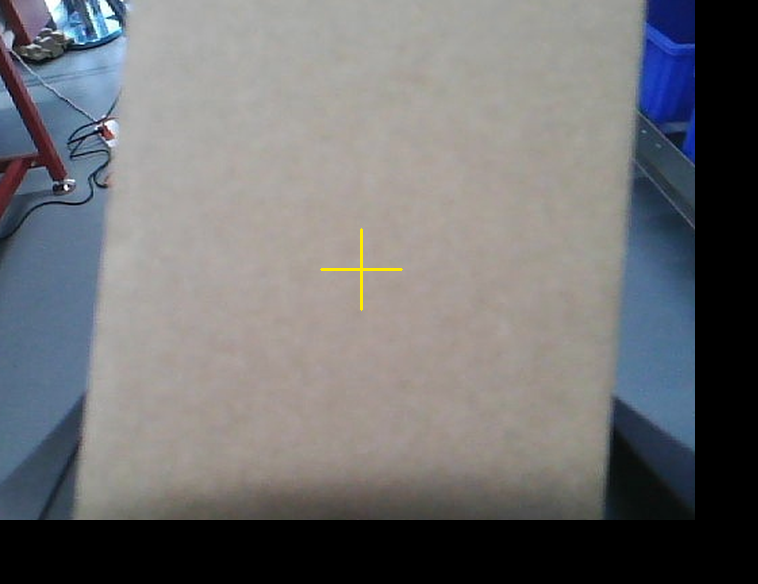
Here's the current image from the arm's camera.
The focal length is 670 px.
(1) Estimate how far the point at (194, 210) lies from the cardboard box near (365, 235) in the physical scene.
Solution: 19 millimeters
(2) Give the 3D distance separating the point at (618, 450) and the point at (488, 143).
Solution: 45 millimeters
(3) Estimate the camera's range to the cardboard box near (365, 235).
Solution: 71 millimeters
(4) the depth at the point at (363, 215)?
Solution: 71 millimeters
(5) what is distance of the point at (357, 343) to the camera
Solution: 72 millimeters
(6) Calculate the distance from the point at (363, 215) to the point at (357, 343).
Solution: 14 millimeters
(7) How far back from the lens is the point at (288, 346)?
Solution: 72 millimeters
